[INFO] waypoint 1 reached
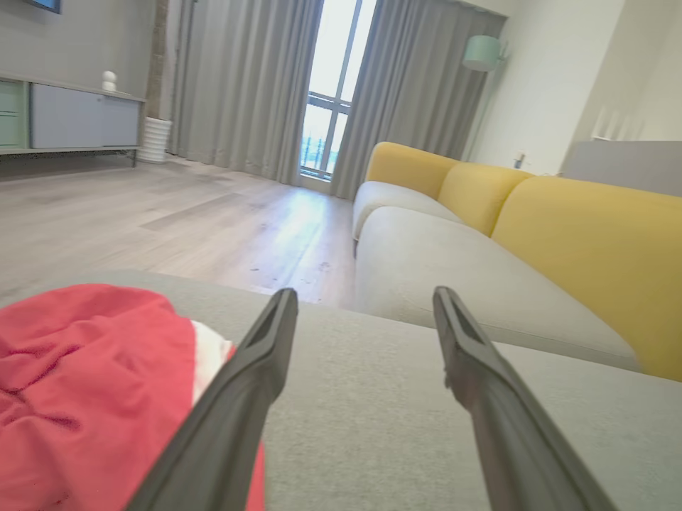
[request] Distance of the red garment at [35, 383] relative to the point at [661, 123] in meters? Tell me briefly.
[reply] Around 2.20 meters, point to point.
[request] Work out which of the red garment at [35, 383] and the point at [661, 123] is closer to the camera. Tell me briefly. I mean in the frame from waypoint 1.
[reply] The nearer one is the red garment at [35, 383].
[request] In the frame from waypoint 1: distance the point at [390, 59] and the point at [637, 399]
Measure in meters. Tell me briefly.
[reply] About 3.58 meters, straight-line.
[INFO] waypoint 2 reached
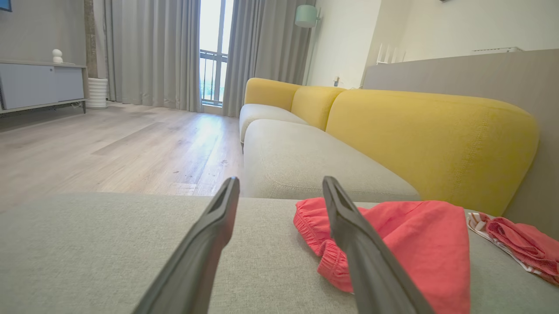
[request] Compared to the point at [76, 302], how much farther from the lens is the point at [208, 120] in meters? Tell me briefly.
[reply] Just about 2.73 meters.
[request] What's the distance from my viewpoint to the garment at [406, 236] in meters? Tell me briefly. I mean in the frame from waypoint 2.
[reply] About 0.27 meters.
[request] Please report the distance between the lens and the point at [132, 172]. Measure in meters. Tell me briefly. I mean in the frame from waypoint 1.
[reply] Around 2.51 meters.
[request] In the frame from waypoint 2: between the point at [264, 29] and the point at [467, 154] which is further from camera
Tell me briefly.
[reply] The point at [264, 29], it's more distant.
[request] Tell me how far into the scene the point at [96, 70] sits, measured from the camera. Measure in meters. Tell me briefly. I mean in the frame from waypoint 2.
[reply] Maybe 2.46 meters.
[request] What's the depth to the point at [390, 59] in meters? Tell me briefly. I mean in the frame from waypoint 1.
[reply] Roughly 3.33 meters from the viewpoint.
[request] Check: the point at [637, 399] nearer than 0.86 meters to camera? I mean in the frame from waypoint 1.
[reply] Yes
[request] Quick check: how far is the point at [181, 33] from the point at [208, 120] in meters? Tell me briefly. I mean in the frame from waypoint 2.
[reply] Around 1.35 meters, point to point.
